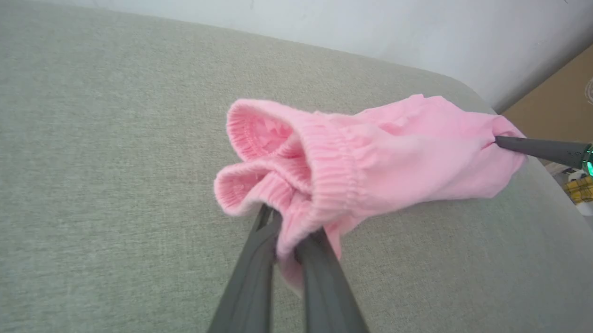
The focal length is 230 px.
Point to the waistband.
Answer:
(324, 172)

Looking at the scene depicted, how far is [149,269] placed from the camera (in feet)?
0.430

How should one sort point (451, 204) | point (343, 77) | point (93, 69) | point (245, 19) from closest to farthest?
point (93, 69) → point (451, 204) → point (343, 77) → point (245, 19)

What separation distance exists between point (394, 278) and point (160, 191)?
181 millimetres

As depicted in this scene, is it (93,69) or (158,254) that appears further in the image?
(93,69)

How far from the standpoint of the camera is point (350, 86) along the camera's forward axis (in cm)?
31.5

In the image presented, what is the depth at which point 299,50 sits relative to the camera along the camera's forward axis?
34.5 centimetres

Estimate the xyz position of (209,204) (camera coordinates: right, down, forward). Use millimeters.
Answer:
(-59, 26, 159)

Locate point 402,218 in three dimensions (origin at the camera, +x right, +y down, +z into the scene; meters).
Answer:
(0.095, 0.047, 0.212)

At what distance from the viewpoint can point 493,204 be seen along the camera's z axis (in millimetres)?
278

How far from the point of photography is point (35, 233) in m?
0.120

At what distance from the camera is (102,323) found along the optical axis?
0.114 metres

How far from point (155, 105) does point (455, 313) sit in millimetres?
299

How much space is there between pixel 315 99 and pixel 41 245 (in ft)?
0.808

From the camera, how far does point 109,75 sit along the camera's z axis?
195 mm

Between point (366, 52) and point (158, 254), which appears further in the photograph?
point (366, 52)

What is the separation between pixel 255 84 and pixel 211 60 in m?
0.058

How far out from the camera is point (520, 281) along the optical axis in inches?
9.24
